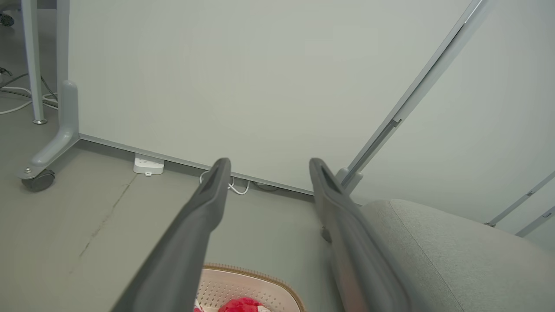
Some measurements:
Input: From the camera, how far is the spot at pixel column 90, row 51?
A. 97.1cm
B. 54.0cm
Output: B. 54.0cm
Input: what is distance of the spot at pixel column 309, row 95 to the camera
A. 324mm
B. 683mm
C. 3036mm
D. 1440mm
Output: B. 683mm
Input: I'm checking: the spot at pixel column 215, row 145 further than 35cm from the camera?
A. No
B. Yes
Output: B. Yes
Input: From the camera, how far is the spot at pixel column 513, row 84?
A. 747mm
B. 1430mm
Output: A. 747mm
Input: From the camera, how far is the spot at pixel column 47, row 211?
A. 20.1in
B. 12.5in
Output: A. 20.1in
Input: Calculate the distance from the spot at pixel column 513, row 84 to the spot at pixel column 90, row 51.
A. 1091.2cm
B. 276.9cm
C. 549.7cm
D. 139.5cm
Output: D. 139.5cm
